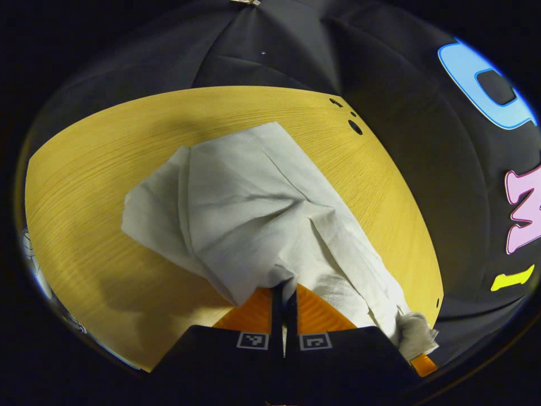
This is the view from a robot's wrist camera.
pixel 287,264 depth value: 14.6 centimetres
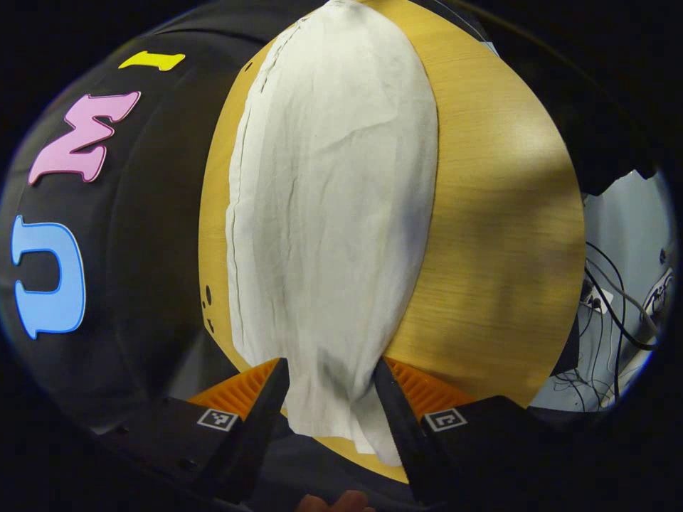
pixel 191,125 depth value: 52.4 centimetres
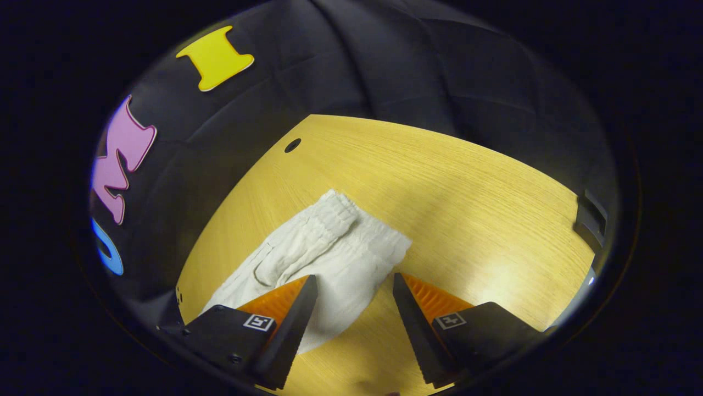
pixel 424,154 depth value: 21.3 centimetres
